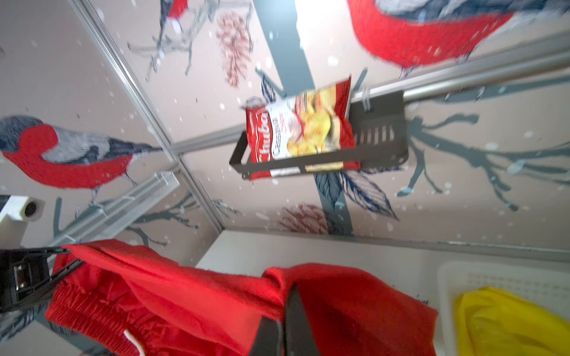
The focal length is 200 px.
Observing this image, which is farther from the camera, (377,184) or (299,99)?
(377,184)

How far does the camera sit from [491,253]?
48.5cm

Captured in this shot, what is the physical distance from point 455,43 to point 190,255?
103.7 centimetres

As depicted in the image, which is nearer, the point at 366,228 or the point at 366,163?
the point at 366,163

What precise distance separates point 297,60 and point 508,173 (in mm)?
517

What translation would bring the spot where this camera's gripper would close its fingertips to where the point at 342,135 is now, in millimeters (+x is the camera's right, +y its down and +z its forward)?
(114, -122, 293)

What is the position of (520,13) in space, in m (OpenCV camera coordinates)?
(0.365, -0.233, 0.308)

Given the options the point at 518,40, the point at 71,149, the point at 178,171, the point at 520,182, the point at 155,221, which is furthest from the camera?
the point at 178,171

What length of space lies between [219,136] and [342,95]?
415 mm

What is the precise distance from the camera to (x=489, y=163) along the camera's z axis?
1.404ft

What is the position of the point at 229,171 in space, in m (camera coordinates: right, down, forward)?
(-0.216, -0.014, 0.787)

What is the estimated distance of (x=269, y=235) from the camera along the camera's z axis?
2.653 ft

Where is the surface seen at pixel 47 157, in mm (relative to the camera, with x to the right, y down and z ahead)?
(-642, -44, 542)

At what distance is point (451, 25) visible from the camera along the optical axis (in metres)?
0.347

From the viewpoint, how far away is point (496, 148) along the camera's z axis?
0.410 m

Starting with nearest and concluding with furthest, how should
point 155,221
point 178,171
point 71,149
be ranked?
point 71,149
point 155,221
point 178,171

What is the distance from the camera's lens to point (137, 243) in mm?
710

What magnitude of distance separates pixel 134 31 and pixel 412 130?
0.836 meters

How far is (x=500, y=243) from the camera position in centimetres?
50.0

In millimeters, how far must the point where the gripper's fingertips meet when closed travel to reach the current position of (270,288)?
11

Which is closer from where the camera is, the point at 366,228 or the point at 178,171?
the point at 366,228

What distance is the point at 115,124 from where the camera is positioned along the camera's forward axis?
67.5cm

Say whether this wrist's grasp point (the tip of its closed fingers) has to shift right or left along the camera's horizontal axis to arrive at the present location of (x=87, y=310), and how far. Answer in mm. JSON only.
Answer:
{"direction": "left", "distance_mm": 259}

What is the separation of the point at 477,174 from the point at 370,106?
0.293 m

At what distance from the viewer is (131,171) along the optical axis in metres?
0.707

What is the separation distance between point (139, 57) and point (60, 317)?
0.696 metres

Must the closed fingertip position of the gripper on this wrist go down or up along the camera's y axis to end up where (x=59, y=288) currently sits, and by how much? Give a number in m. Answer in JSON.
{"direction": "down", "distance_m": 0.088}
